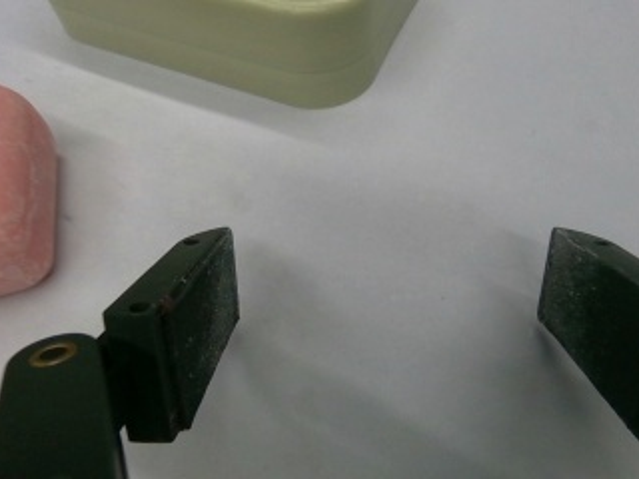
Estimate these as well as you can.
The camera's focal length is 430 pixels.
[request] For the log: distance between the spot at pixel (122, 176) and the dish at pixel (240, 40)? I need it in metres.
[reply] approximately 0.053 metres
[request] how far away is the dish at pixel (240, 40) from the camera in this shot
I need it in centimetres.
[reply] approximately 12.8 centimetres
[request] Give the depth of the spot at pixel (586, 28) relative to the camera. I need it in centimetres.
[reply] approximately 15.0 centimetres
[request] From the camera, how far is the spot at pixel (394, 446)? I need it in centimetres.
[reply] approximately 9.3 centimetres
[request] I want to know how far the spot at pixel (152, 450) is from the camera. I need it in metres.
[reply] approximately 0.093 metres
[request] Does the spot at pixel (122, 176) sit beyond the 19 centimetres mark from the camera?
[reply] no
